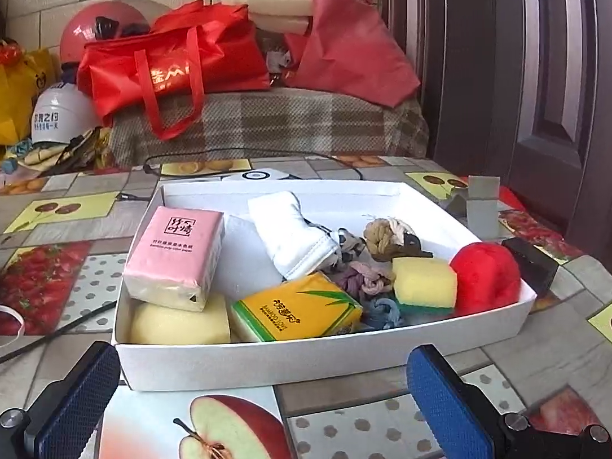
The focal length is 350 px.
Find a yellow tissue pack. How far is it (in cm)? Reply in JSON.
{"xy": [155, 325], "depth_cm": 19.6}
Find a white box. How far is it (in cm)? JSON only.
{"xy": [331, 203], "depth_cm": 38.0}
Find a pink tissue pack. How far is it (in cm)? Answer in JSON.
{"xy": [171, 266], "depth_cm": 20.1}
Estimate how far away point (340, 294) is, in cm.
22.6
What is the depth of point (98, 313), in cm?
24.8
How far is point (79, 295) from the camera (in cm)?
26.6
